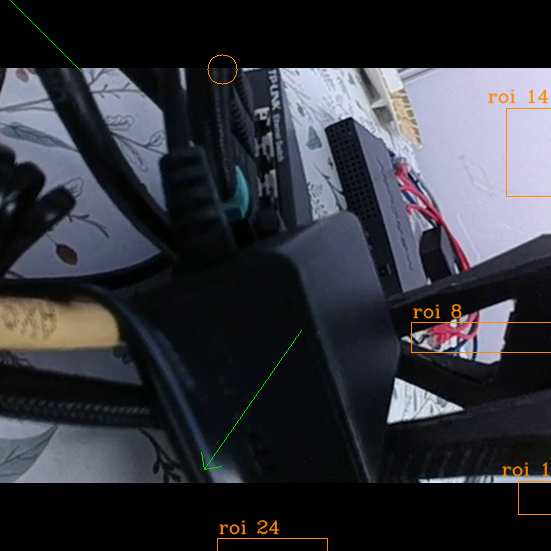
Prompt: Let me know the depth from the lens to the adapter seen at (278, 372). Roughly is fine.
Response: About 3 inches.

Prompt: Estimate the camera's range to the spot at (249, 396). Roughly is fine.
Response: About 3 inches.

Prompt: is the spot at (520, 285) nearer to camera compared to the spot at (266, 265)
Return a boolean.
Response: False

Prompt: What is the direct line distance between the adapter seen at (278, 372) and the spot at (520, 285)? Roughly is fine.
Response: About 4 inches.

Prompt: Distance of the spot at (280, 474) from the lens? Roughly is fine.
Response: About 3 inches.

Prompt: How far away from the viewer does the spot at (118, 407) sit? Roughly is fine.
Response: About 3 inches.

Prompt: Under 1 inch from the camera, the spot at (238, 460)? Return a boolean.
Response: False

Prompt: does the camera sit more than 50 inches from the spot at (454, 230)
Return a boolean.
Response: False

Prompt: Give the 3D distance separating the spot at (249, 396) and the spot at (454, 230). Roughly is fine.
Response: About 30 inches.

